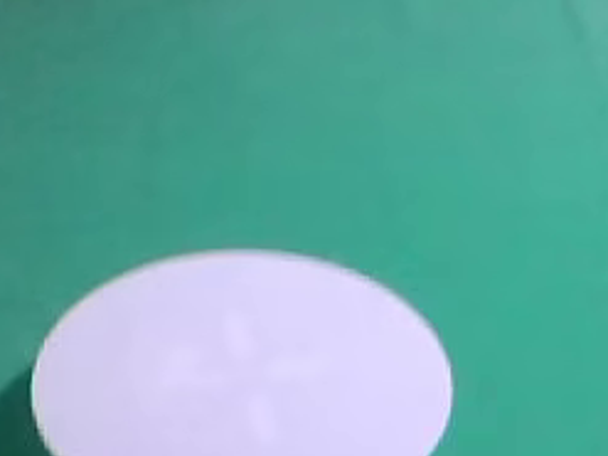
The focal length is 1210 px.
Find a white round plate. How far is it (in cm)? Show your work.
Pixel: (230, 390)
Opposite edges: (33, 391), (451, 391)
Size in pixels = 451 - 33 = 418 px
Physical size: about 11.6 cm
Distance = focal length * physical size / size in pixels = 1210 * 11.6 / 418 = 33.6 cm
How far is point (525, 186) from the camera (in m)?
0.433
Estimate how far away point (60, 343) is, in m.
0.349
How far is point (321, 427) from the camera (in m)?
0.332
